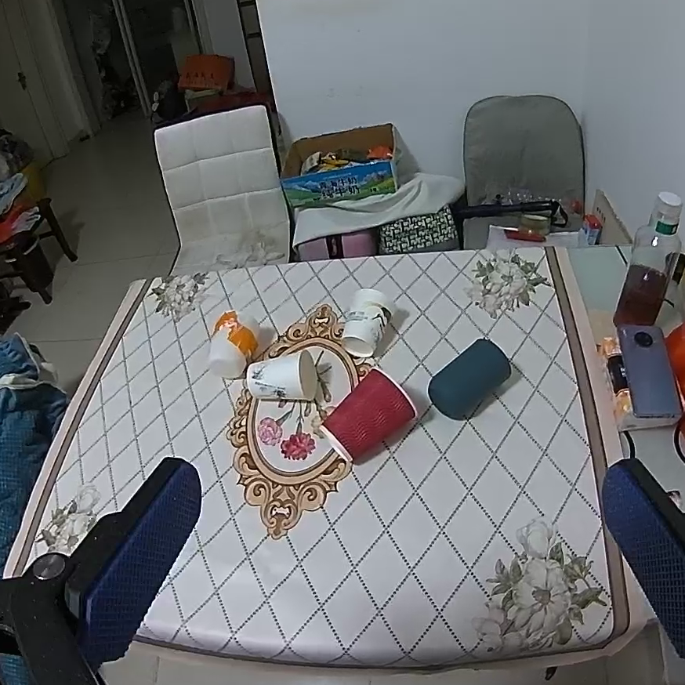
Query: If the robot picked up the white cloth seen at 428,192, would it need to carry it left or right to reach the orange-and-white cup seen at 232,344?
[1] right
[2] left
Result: [2]
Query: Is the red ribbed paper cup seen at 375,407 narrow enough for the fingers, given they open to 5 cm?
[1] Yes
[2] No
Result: [2]
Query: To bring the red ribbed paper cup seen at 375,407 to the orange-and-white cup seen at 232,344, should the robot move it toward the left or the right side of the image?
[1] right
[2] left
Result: [2]
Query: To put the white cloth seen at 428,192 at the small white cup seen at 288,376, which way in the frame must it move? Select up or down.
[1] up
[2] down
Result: [2]
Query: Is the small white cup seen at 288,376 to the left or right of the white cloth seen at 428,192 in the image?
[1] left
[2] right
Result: [1]
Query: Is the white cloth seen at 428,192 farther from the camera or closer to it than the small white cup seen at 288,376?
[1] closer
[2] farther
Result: [2]
